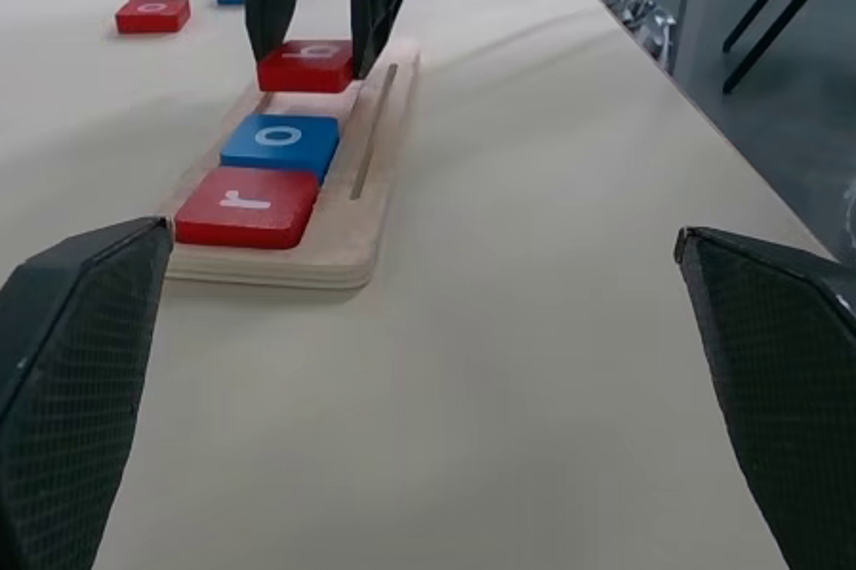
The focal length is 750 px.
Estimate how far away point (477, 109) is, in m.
0.27
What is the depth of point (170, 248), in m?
0.10
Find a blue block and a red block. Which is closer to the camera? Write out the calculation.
Blue block: at (269, 142), depth ≈ 22.7 cm
Red block: at (252, 208), depth ≈ 19.7 cm
Comparison: 19.7 < 22.7
Closer: red block
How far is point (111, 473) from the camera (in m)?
0.08
